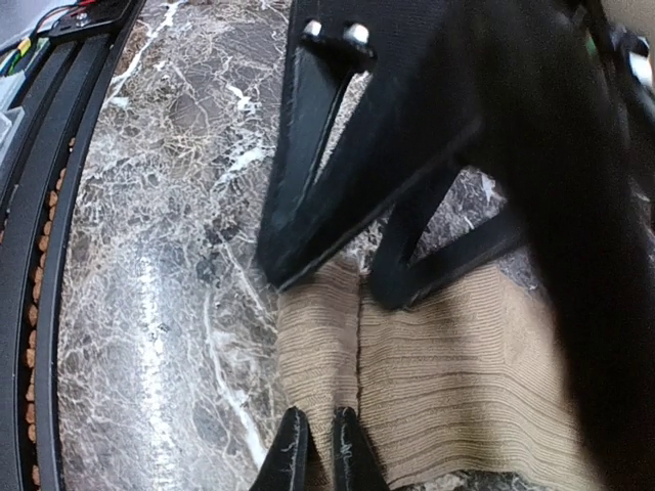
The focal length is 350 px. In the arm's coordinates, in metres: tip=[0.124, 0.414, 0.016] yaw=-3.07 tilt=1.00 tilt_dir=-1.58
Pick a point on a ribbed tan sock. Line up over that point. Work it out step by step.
Ribbed tan sock: pixel (451, 381)
Going straight down, the gripper lands at: (319, 423)
Gap right in the picture ≈ 0.048 m
Gap up in the picture ≈ 0.014 m
Picture right, in the arm's axes = (cos(yaw), sin(yaw)) = (cos(-3.07), sin(-3.07)) = (-0.997, -0.072)
Picture up, in the arm's axes = (-sin(yaw), cos(yaw)) = (0.072, -0.997)
Move = gap right * picture right + gap up * picture up = 0.048 * (-0.997, -0.072) + 0.014 * (0.072, -0.997) = (-0.047, -0.017) m
Goal = tip + move = (0.124, 0.414) + (-0.047, -0.017) = (0.077, 0.397) m
Length of the move = sqrt((-0.047)^2 + (-0.017)^2) = 0.050 m
Lined up already (within 0.02 m)? 0.050 >= 0.02, so no
